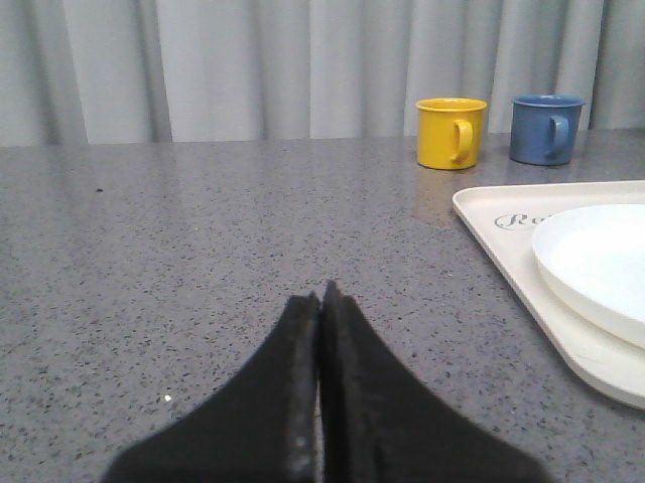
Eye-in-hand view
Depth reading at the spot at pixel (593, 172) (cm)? 52.8
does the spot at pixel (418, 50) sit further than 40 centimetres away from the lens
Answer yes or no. yes
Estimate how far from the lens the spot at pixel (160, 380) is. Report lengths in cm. 23.9
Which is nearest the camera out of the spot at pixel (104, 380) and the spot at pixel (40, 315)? spot at pixel (104, 380)
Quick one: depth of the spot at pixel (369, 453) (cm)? 6.4
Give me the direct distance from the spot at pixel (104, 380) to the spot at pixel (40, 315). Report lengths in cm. 8.7
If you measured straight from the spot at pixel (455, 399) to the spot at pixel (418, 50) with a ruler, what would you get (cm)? 55.9
